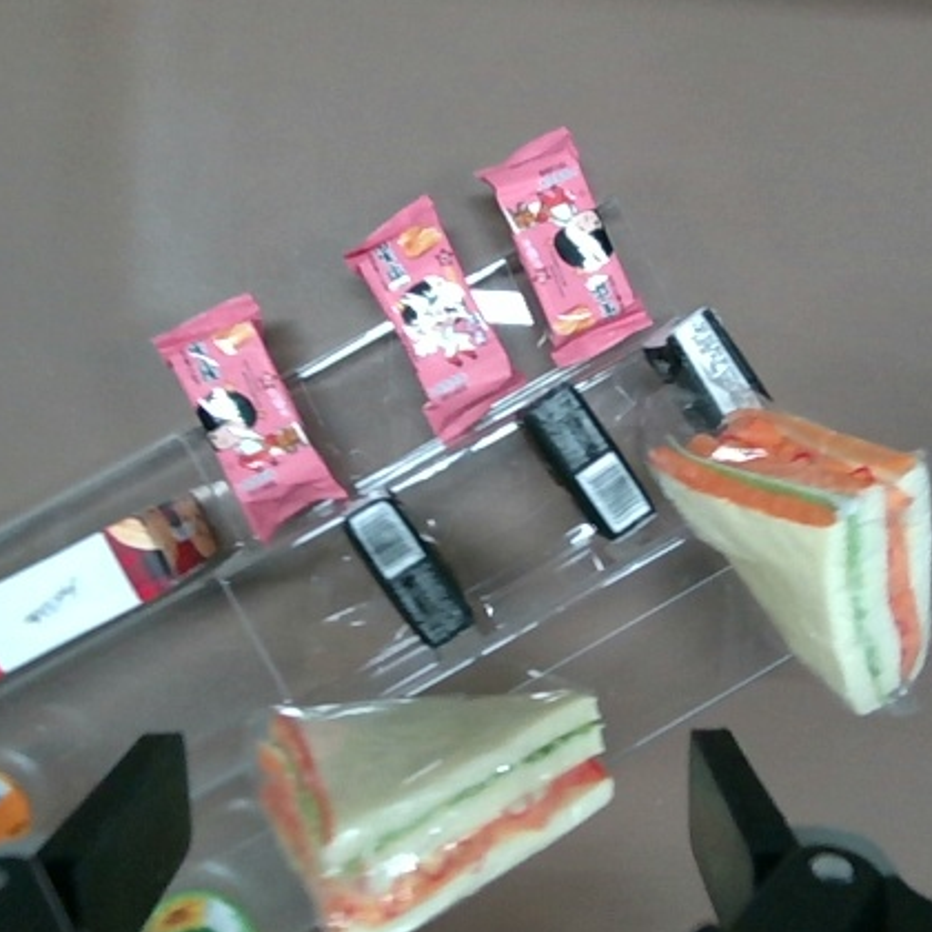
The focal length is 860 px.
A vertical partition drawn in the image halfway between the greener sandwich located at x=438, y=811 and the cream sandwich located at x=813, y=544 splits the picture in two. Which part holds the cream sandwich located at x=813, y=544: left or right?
right
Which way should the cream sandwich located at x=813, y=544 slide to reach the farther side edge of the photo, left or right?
left
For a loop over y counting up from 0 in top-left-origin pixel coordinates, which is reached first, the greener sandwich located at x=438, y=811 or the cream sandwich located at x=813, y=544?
the cream sandwich
